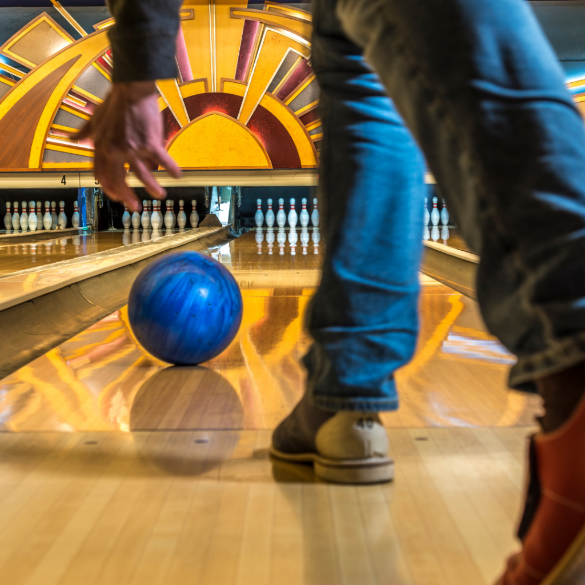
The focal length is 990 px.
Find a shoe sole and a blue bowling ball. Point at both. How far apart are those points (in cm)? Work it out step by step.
Shoe sole: at (344, 467), depth ≈ 143.7 cm
Blue bowling ball: at (185, 308), depth ≈ 213.3 cm
Difference across the image ≈ 37.7 cm
Depth difference = 213.3 - 143.7 = 69.6 cm
Total distance = √(difference across the image² + depth difference²) = √(37.7² + 69.6²) = 79.2 cm
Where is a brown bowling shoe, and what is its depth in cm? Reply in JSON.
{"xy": [335, 443], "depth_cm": 144.3}
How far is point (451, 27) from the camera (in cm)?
105.0
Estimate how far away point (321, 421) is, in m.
1.490
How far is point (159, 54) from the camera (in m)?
1.297
